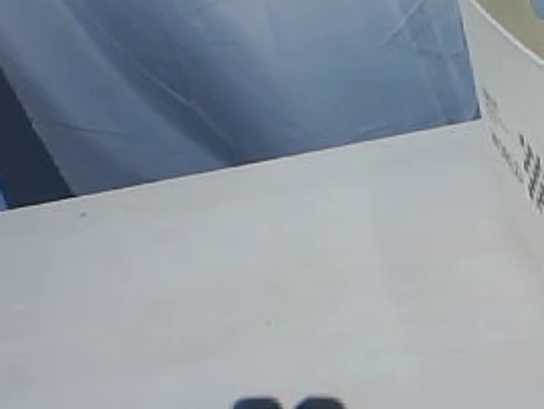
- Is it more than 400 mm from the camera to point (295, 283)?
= Yes.
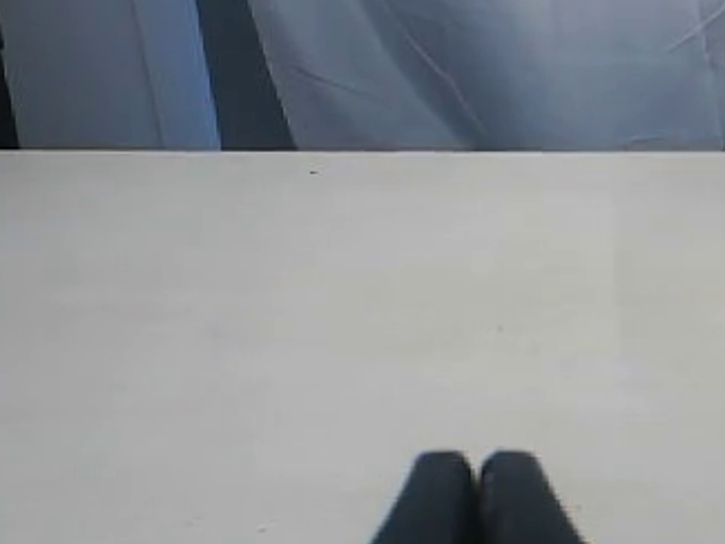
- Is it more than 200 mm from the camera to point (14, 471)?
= Yes.
